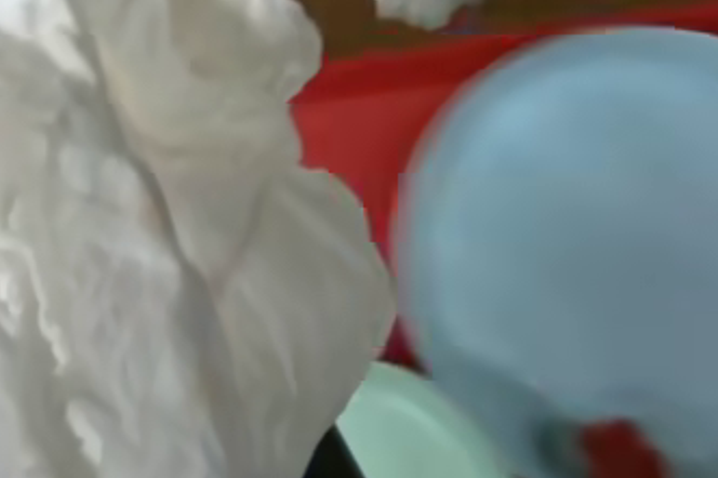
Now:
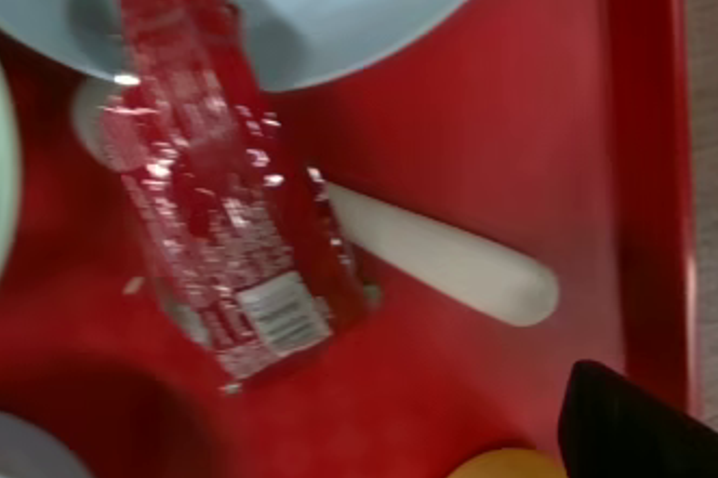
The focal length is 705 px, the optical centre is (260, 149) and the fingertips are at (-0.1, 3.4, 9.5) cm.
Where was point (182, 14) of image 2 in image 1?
[628, 462]
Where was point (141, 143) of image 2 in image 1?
out of view
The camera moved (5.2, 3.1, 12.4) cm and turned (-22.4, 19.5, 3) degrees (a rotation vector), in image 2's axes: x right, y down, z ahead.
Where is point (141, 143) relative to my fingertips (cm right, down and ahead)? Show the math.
In image 1: out of view, so can't triangulate
Depth by eye ≈ 16.7 cm
Right of the camera = (x − centre x) × depth ÷ focal length = (141 − 260) × 16.7 ÷ 705 = -2.8 cm
Down from the camera = (y − centre y) × depth ÷ focal length = (143 − 149) × 16.7 ÷ 705 = -0.1 cm
Offset = (right, down, depth) − fingertips = (-2.8, -0.1, 16.7) − (-0.1, 3.4, 9.5) = (-2.7, -3.5, 7.2) cm
Between the fingers? no
